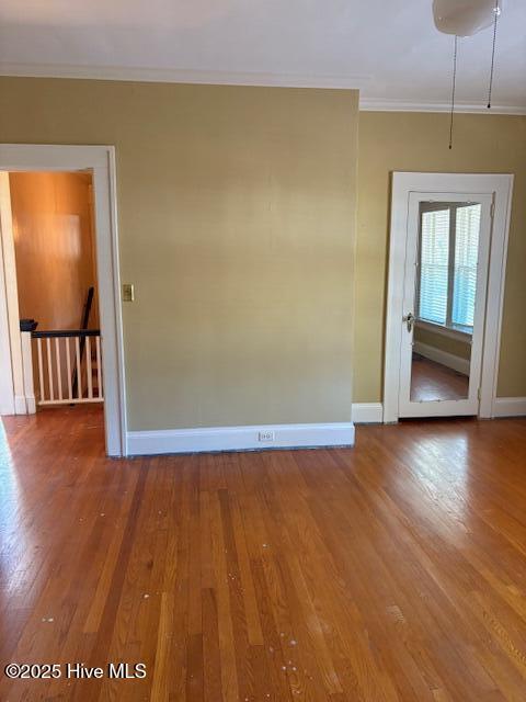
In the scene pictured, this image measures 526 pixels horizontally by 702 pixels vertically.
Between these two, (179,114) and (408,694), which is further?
(179,114)

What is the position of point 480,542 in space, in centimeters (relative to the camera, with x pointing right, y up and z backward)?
(118, -103, -271)

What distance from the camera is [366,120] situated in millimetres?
4246

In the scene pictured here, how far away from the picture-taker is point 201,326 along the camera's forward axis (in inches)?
151

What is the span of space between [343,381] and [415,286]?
47.3 inches

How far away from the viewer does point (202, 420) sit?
3.92m

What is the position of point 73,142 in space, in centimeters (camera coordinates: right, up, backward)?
(-132, 146, -352)

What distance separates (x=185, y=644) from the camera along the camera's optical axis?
6.59 ft

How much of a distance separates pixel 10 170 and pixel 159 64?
4.15ft

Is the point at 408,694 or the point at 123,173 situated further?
the point at 123,173

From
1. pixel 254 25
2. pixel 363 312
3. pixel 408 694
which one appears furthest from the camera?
pixel 363 312

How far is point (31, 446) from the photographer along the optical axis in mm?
4102

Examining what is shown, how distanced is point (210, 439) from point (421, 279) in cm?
235

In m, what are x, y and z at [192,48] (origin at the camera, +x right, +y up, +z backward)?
(-0.44, 1.87, -3.11)

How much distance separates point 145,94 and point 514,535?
367cm

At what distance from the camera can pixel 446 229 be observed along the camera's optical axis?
178 inches

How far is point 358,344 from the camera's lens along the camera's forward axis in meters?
4.52

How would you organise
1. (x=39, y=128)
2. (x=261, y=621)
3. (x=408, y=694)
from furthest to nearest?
(x=39, y=128) > (x=261, y=621) > (x=408, y=694)

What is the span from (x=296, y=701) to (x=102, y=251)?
117 inches

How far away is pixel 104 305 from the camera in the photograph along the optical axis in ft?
12.1

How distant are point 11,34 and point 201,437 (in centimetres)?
287

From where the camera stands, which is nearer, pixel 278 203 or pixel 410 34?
pixel 410 34

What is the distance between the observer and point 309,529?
112 inches
